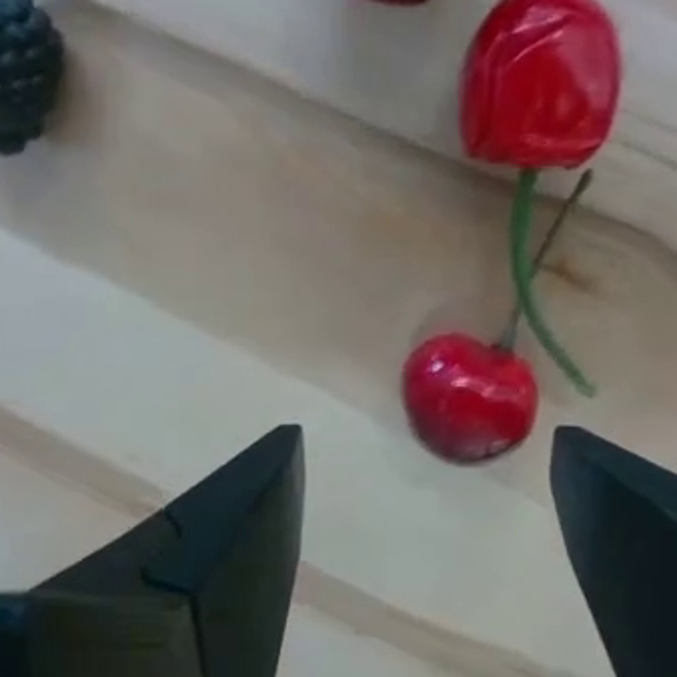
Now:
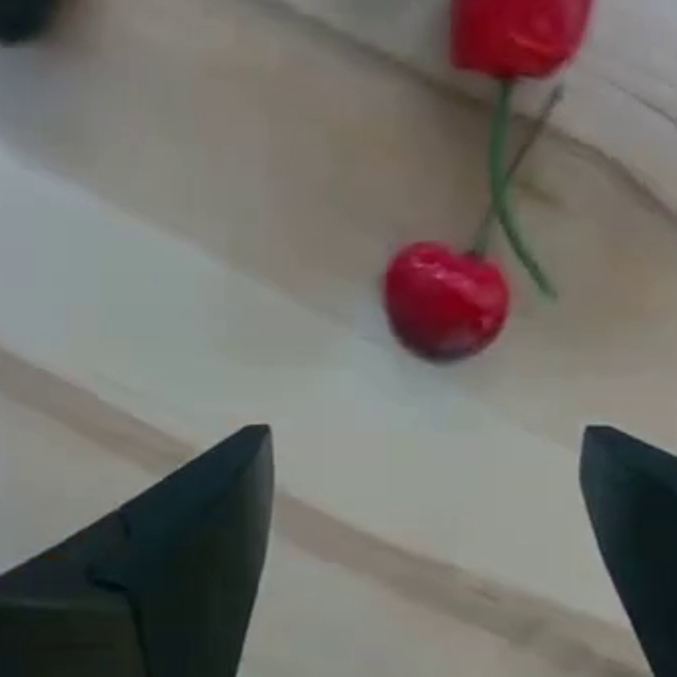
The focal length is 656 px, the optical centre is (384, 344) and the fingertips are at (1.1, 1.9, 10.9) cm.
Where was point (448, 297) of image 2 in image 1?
[468, 399]
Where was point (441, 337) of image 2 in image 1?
[461, 439]
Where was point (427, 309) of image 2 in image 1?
[447, 411]
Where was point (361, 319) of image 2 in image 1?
[384, 412]
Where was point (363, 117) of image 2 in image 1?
[378, 205]
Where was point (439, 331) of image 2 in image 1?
[459, 433]
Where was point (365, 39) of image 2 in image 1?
[380, 124]
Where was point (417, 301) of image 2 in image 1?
[436, 403]
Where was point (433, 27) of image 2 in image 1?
[450, 110]
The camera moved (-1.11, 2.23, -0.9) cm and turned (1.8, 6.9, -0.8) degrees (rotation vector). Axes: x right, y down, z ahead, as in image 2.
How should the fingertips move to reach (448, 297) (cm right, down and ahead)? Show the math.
Same point in image 1: (468, 399)
Lens distortion: small
With the camera's turn undone = (468, 399) rotated by (-1.8, -6.9, 0.8) degrees = (388, 420)
Disparity in y = 420 − 297 = 123 px
Pixels from centre = 420 − 344 = 76 px
Depth = (focal length × move down − pixels from centre × move ahead) / disparity = (656 × 2.23 − 76 × (-0.9)) / 123 = (1462.88 − (-68.4)) / 123 = 1531.28 / 123 = 12.4 cm
Right of the camera = (x − centre x) × depth / focal length = (448 − 384) × 12.4 / 656 = 1.2 cm
Down from the camera = (y − centre y) × depth / focal length = (297 − 344) × 12.4 / 656 = -0.9 cm
From the fingertips = (right, down, depth) − fingertips = (1.2, -0.9, 12.4) − (1.1, 1.9, 10.9) = (0.1, -2.8, 1.5) cm
Between the fingers? no
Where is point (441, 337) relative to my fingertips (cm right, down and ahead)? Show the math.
Same point in image 1: (461, 439)
Lens distortion: small
With the camera's turn undone = (461, 439) rotated by (-1.8, -6.9, 0.8) degrees = (380, 460)
Disparity in y = 460 − 337 = 123 px
Pixels from centre = 460 − 344 = 116 px
Depth = (focal length × move down − pixels from centre × move ahead) / disparity = (656 × 2.23 − 116 × (-0.9)) / 123 = (1462.88 − (-104.4)) / 123 = 1567.28 / 123 = 12.7 cm
Right of the camera = (x − centre x) × depth / focal length = (441 − 384) × 12.7 / 656 = 1.1 cm
Down from the camera = (y − centre y) × depth / focal length = (337 − 344) × 12.7 / 656 = -0.1 cm
From the fingertips = (right, down, depth) − fingertips = (1.1, -0.1, 12.7) − (1.1, 1.9, 10.9) = (0.0, -2.0, 1.8) cm
Between the fingers? no
